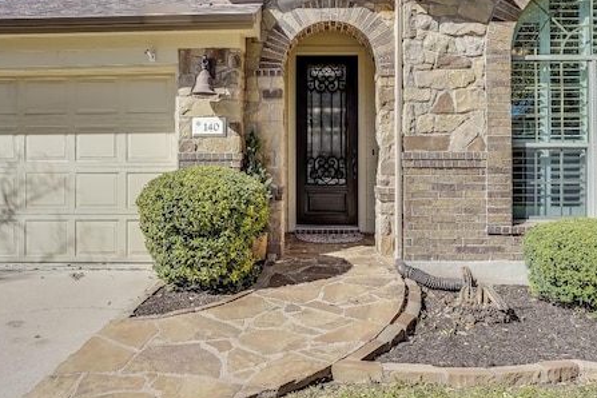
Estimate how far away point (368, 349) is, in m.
3.406
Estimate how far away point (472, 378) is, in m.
3.131
